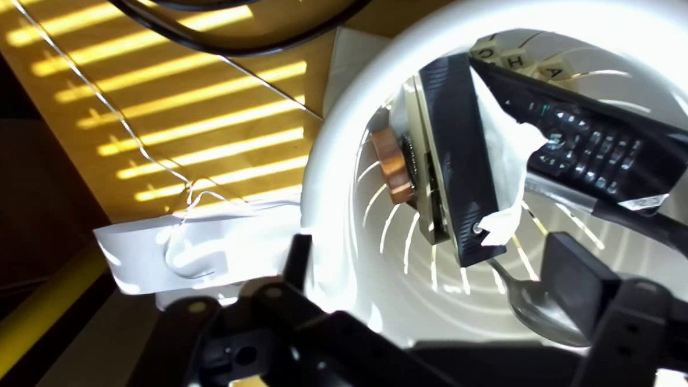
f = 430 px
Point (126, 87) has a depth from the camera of 38.3 cm.
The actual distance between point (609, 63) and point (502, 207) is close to 13.8 cm.
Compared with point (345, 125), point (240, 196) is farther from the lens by 21.1 cm.
